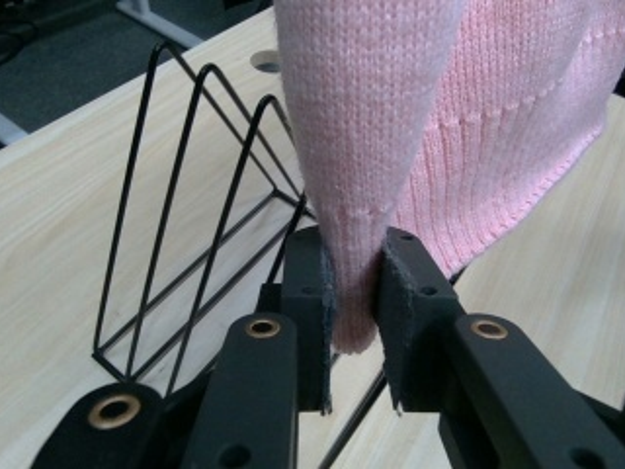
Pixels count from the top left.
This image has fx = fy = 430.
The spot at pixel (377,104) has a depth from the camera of 3 inches.
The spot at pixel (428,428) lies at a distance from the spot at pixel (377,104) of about 10 inches.
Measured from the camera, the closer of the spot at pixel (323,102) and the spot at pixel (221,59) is the spot at pixel (323,102).
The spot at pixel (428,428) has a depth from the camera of 11 inches.
